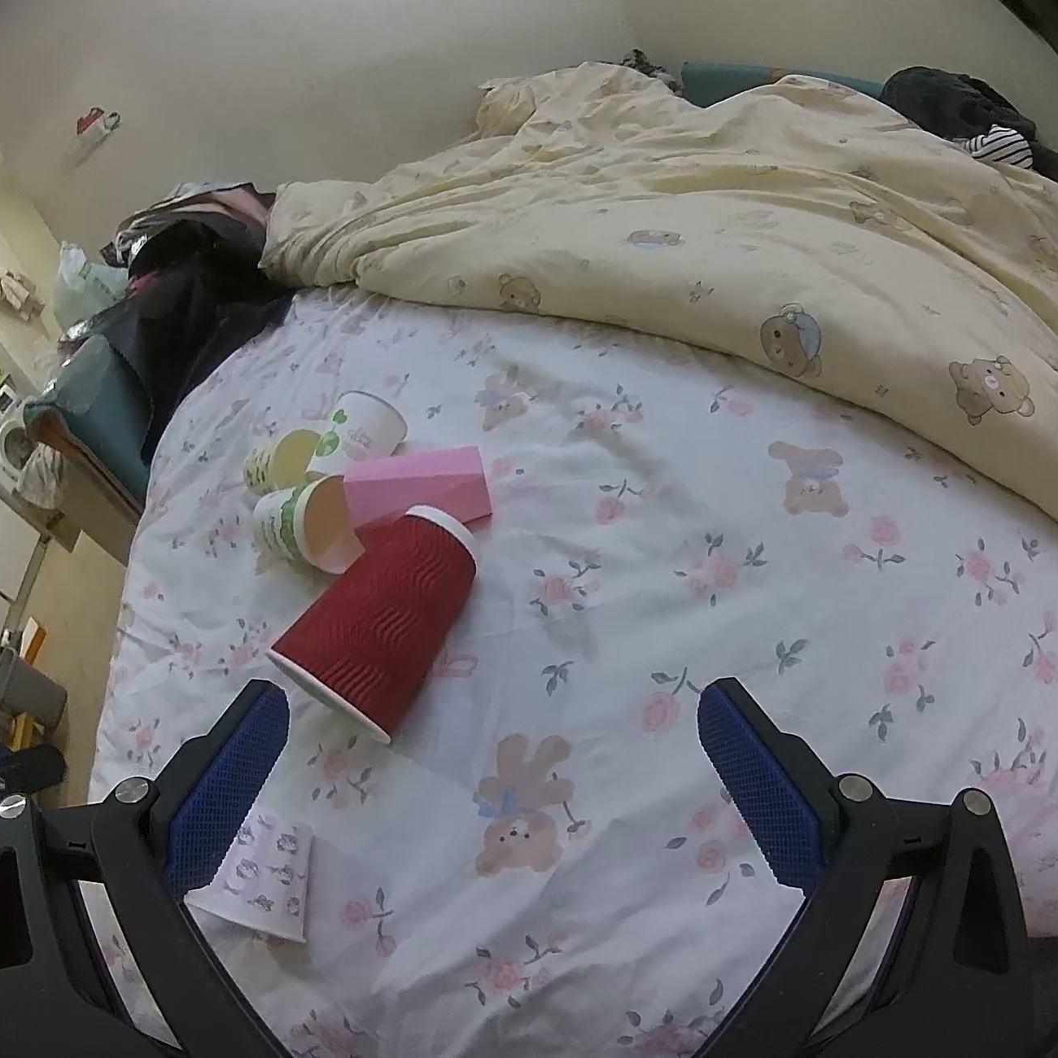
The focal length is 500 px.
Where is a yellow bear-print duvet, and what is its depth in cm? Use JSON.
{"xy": [790, 229], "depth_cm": 35.0}
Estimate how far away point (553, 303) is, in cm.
45.4
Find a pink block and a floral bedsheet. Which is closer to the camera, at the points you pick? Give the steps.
Pink block: at (447, 479), depth ~ 33.2 cm
Floral bedsheet: at (542, 872), depth ~ 20.3 cm
Compare the depths: 20.3 < 33.2
Closer to the camera: floral bedsheet
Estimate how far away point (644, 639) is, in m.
0.268
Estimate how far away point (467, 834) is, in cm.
22.8
